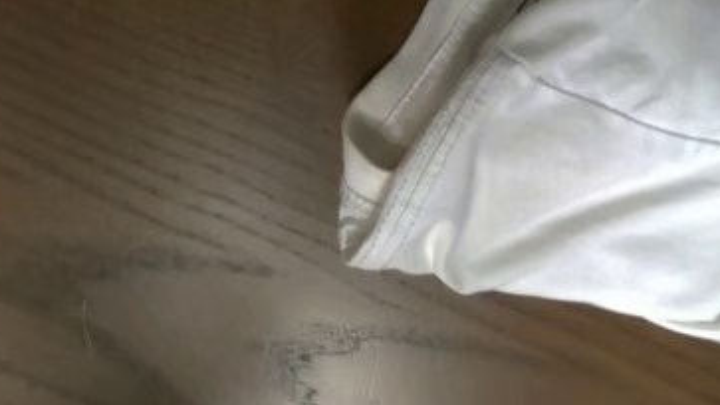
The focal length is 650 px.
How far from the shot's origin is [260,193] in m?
0.221

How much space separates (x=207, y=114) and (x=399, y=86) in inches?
2.48

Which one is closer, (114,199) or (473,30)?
(473,30)

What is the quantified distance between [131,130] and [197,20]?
1.64 inches

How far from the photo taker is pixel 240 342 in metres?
0.236

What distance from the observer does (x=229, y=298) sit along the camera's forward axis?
0.760 feet

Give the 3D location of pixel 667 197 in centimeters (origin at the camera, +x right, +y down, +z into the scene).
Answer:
(9.9, -0.2, 20.3)

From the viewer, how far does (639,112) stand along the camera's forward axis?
0.612ft

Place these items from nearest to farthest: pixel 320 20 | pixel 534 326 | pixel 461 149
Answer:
pixel 461 149
pixel 320 20
pixel 534 326

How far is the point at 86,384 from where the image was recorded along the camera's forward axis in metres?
0.243

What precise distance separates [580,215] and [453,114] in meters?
0.052

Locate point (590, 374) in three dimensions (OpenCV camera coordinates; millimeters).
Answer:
(87, 65, 235)

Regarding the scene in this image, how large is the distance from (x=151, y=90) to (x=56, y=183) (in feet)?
0.155

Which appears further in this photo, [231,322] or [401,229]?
[231,322]

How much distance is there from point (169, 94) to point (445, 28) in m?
0.090

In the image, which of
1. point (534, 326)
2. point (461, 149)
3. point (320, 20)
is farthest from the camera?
point (534, 326)

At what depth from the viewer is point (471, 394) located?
0.782 ft

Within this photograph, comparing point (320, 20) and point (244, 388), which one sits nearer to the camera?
point (320, 20)

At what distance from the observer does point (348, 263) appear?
0.733 feet

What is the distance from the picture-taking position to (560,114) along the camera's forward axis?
0.181 metres

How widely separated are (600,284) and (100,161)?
0.173 meters

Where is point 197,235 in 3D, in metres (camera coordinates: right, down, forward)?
(-0.056, 0.012, 0.226)

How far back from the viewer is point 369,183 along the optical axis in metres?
0.216
